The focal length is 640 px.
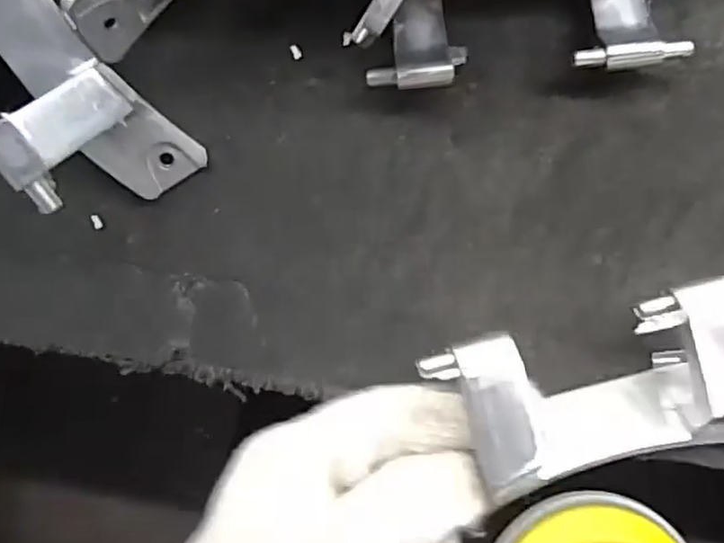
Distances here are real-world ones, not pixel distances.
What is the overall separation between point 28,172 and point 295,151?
9.3 centimetres

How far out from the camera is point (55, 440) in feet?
3.04

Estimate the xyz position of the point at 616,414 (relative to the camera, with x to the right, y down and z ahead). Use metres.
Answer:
(0.087, 0.048, 0.227)

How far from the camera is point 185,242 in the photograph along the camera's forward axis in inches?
9.54

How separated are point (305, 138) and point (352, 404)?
0.10 metres

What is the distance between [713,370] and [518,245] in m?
0.07

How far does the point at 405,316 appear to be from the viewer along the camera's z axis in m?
0.24

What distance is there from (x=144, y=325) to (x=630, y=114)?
199 mm

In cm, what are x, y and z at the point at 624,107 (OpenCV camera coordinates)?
(9.7, -6.2, 23.6)

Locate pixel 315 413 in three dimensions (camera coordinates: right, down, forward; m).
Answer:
(-0.016, 0.046, 0.218)

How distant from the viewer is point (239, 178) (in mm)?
240

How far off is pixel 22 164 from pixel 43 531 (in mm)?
928

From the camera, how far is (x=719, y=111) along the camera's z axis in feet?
0.77

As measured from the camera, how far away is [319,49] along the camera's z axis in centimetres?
23.7

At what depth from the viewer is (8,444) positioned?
2.823ft

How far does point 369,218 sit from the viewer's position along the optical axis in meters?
0.24

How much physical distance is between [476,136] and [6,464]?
0.87 m

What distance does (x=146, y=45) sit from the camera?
239 millimetres
